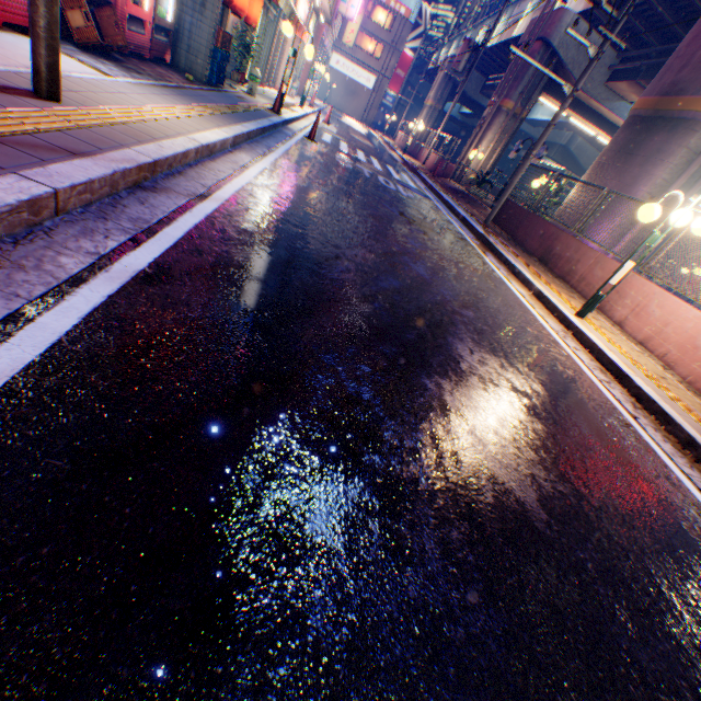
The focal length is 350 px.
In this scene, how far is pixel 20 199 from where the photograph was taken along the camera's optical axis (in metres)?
1.94

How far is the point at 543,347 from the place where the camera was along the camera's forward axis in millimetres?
4805

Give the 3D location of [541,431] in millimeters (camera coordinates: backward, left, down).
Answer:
(-2947, -1607, 677)

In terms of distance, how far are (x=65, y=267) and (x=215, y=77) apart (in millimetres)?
10031

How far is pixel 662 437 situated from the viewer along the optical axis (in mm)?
4039

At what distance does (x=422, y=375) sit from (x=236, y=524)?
6.04 feet

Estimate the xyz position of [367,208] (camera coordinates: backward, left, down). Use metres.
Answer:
(-6.85, -0.33, -2.77)

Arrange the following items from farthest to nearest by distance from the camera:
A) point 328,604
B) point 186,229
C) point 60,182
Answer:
point 186,229 > point 60,182 > point 328,604

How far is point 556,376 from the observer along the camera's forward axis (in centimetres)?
415

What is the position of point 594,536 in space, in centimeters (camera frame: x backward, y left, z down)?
(-219, -152, 116)

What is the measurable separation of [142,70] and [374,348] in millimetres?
7874

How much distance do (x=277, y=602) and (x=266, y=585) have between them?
7cm

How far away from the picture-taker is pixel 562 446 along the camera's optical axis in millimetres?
2898

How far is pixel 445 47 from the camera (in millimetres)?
43500

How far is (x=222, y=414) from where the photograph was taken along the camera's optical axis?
5.54ft

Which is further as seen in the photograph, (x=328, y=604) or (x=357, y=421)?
(x=357, y=421)

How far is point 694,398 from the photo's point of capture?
5469 mm

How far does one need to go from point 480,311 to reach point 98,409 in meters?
4.47

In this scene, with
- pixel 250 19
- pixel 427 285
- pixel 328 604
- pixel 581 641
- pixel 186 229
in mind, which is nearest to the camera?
pixel 328 604

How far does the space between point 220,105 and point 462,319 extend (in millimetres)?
6955

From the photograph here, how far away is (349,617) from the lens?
1257 millimetres

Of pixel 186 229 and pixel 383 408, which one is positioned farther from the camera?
pixel 186 229
